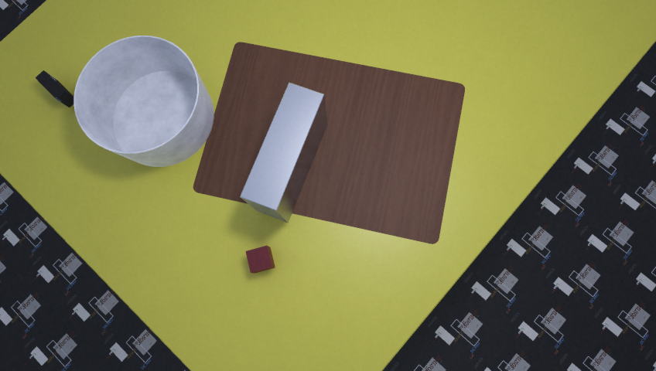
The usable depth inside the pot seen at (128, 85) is 10.0 cm.
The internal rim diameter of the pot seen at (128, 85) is 18.5 cm.
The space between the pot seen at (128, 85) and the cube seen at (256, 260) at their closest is 18.9 cm.
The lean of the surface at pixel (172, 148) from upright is 4°.
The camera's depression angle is 77°.
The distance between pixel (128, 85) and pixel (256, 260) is 38.7 cm.
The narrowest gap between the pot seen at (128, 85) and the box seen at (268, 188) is 12.1 cm.
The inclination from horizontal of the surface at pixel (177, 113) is 0°.
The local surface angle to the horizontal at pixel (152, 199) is 0°.
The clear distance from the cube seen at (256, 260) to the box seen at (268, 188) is 4.6 cm.
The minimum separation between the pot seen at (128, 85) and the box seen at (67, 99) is 6.7 cm.
